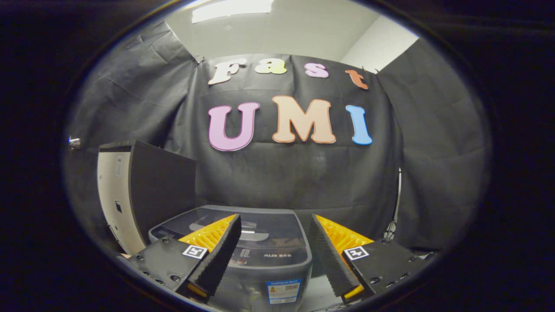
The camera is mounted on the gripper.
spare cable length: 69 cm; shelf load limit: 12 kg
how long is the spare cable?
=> The spare cable is 69 cm long.
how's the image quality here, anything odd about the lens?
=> It's a fisheye shot with heavy dark vignetting around a round view, and it looks a bit soft.
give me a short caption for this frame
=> A gripper's fisheye view of colorful letters spelling "Fast UMI" on a black cloth backdrop.
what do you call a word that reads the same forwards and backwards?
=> It's called a palindrome.
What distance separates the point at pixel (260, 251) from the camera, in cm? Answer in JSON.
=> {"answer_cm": 20.5}
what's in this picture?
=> Two gripper fingers with yellow parts and black-and-white markers reach toward a dark box-like appliance, with a metallic-fronted box on the left and large colored letters on black fabric behind.
